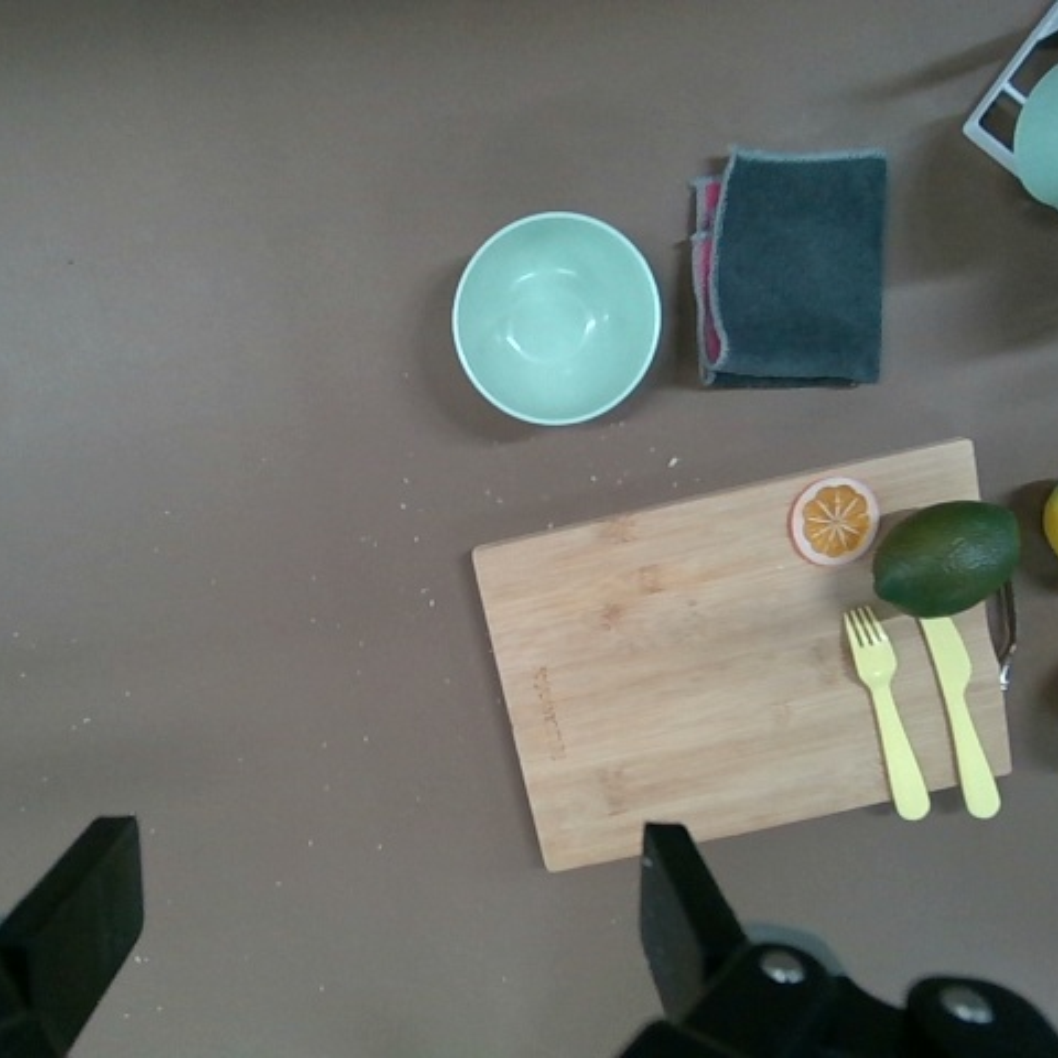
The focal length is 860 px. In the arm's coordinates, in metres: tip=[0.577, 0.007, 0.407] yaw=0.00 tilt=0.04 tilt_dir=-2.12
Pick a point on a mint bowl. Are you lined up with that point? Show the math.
Mint bowl: at (554, 298)
Where the gripper would land: (447, 528)
Error right in the image ≈ 0.067 m
Error up in the image ≈ 0.145 m
Image right, in the arm's axes = (cos(yaw), sin(yaw)) = (cos(0.00), sin(0.00)) = (1.000, 0.000)
Image up, in the arm's axes = (-sin(yaw), cos(yaw)) = (0.000, 1.000)
Move = error right × image right + error up × image up = 0.067 × (1.000, 0.000) + 0.145 × (0.000, 1.000) = (0.067, 0.145) m
Goal = tip + move = (0.577, 0.007) + (0.067, 0.145) = (0.644, 0.152) m
Length of the move = √(0.067² + 0.145²) = 0.160 m
Lined up (within 0.02 m)? 0.160 ≥ 0.02, so no
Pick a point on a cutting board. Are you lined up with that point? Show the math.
Cutting board: at (682, 688)
Where the gripper would land: (447, 528)
Error right in the image ≈ 0.156 m
Error up in the image ≈ -0.108 m
Image right, in the arm's axes = (cos(yaw), sin(yaw)) = (cos(0.00), sin(0.00)) = (1.000, 0.000)
Image up, in the arm's axes = (-sin(yaw), cos(yaw)) = (0.000, 1.000)
Move = error right × image right + error up × image up = 0.156 × (1.000, 0.000) + (-0.108) × (0.000, 1.000) = (0.156, -0.108) m
Goal = tip + move = (0.577, 0.007) + (0.156, -0.108) = (0.733, -0.101) m
Length of the move = √(0.156² + (-0.108)²) = 0.190 m
Lined up (within 0.02 m)? 0.190 ≥ 0.02, so no
